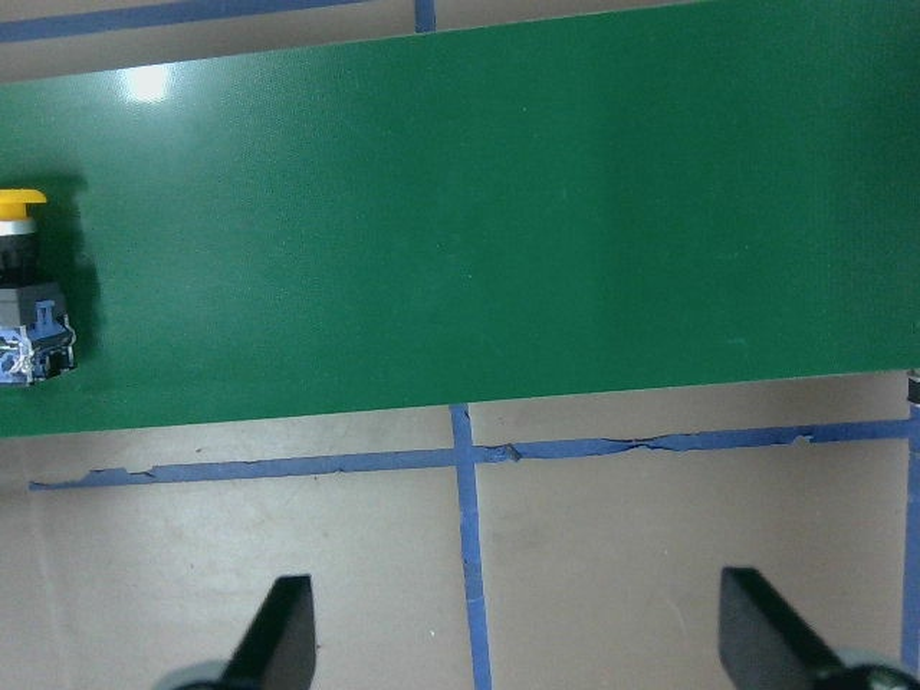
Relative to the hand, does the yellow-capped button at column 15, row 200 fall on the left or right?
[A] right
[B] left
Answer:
B
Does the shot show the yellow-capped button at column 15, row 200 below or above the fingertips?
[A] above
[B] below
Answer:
A
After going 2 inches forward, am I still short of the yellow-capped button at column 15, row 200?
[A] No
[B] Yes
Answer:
B
